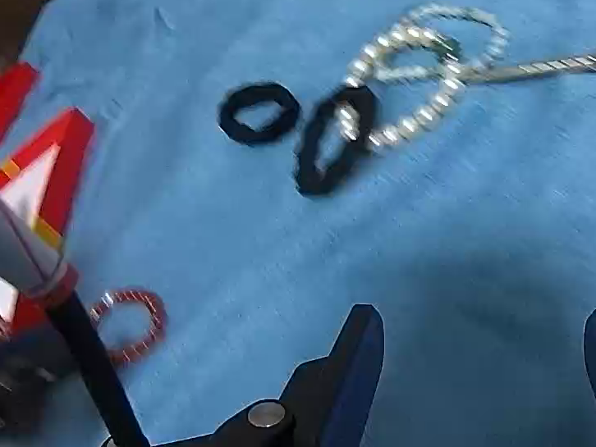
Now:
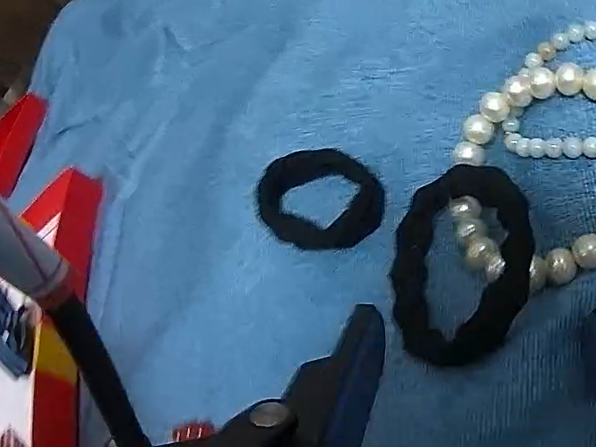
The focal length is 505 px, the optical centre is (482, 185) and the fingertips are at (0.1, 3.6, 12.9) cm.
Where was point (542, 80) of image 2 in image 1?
[399, 38]
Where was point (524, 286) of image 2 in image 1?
[366, 145]
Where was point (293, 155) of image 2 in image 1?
[246, 89]
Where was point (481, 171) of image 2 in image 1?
[357, 90]
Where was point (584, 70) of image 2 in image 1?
[423, 30]
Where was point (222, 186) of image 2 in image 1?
[192, 113]
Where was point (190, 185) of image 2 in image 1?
[168, 117]
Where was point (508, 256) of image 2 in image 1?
[360, 131]
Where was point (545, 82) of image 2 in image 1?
[401, 39]
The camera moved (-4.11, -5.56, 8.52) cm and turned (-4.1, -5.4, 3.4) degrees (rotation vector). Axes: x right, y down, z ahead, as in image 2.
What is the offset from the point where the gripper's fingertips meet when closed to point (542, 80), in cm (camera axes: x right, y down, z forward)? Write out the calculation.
Match in image 1: (399, 38)
Lens distortion: small
Corrected for the turn = (399, 38) rotated by (4.1, 5.4, -3.4) degrees = (436, 4)
Parallax in x = 436 - 542 = -106 px
Pixels from centre = 436 - 482 = -46 px
Depth = (focal length × move right - pixels from centre × move ahead) / parallax = (505 × (-4.11) - (-46) × 8.52) / (-106) = (-2075.55 - (-391.92)) / (-106) = -1683.63 / (-106) = 15.9 cm
Right of the camera = (x - centre x) × depth / focal length = (542 - 482) × 15.9 / 505 = 1.9 cm
Down from the camera = (y - centre y) × depth / focal length = (80 - 185) × 15.9 / 505 = -3.3 cm
Offset = (right, down, depth) - fingertips = (1.9, -3.3, 15.9) - (0.1, 3.6, 12.9) = (1.8, -6.9, 3.0) cm
Would closing now pinch that exact spot? no
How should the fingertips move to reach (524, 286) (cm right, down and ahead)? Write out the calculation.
Match in image 1: (366, 145)
Lens distortion: small
Corrected for the turn = (366, 145) rotated by (4.1, 5.4, -3.4) degrees = (411, 115)
Parallax in y = 115 - 286 = -171 px
Pixels from centre = 115 - 185 = -70 px
Depth = (focal length × move down - pixels from centre × move ahead) / parallax = (505 × (-5.56) - (-70) × 8.52) / (-171) = (-2807.8 - (-596.4)) / (-171) = -2211.4 / (-171) = 12.9 cm
Right of the camera = (x - centre x) × depth / focal length = (524 - 482) × 12.9 / 505 = 1.1 cm
Down from the camera = (y - centre y) × depth / focal length = (286 - 185) × 12.9 / 505 = 2.6 cm
Offset = (right, down, depth) - fingertips = (1.1, 2.6, 12.9) - (0.1, 3.6, 12.9) = (1.0, -1.0, 0.0) cm
Would closing now pinch that exact spot? maybe
